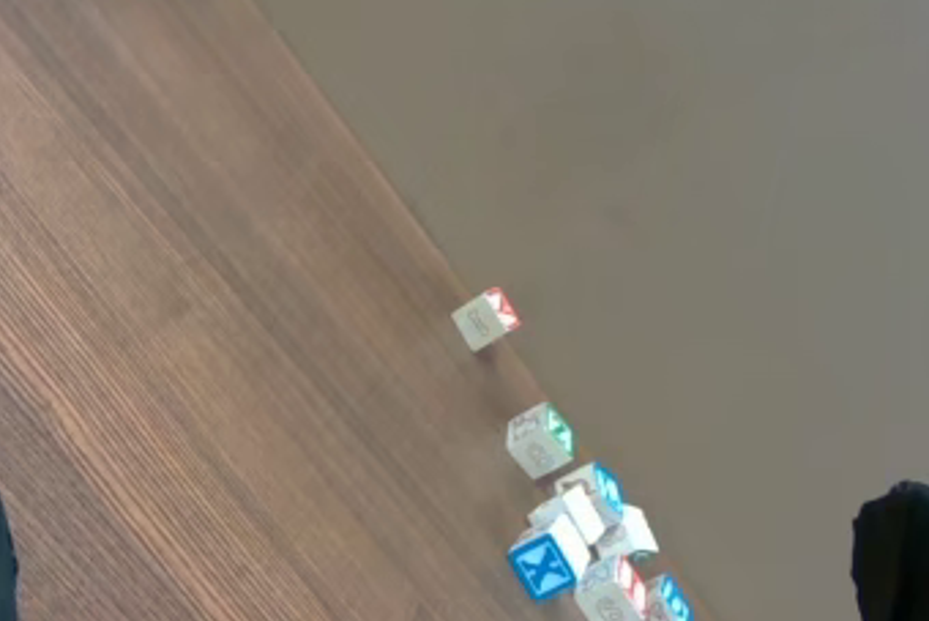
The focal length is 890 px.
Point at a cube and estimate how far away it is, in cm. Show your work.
Pixel: (547, 556)
Edge pixels: (519, 578), (581, 539)
Size in pixels = sqrt((581 - 519)**2 + (578 - 539)**2) = 73 px
Actual size ~ 3.9 cm
Distance = focal length * actual size / size in pixels = 890 * 3.9 / 73 = 47.5 cm
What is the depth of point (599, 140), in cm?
60.3
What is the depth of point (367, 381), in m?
0.458
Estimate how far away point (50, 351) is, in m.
0.300
